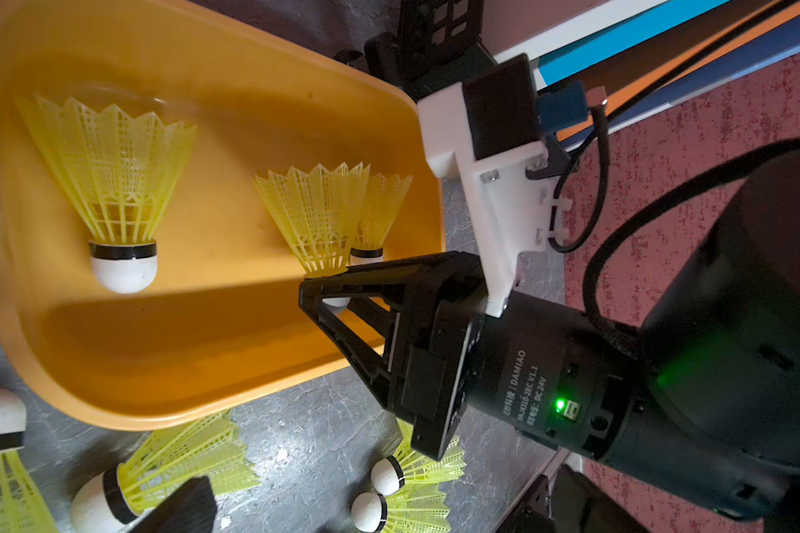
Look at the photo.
- Give the lateral move that would center the gripper on the neon yellow-green shuttlecock seen at (200, 448). (Unit: cm) Use signs: + is right.
= -8.8
- How far is the neon yellow-green shuttlecock seen at (200, 448) beyond where the jaws currently end, along the gripper axis? (Unit: cm)
= 5.9
